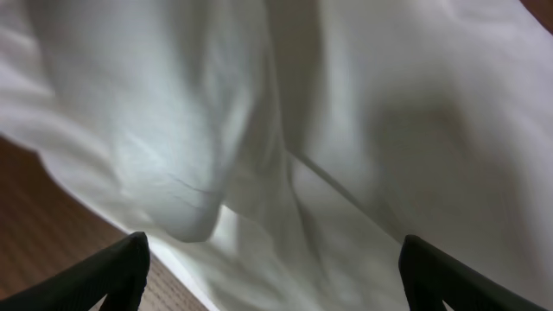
Q1. Homework: in the wrist camera image, how far above or below the gripper axis is the cloth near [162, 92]? A rough figure will do.
A1. Up by 0.03 metres.

Q2. which way to nudge the arm for the cloth, left or right
A2. Left.

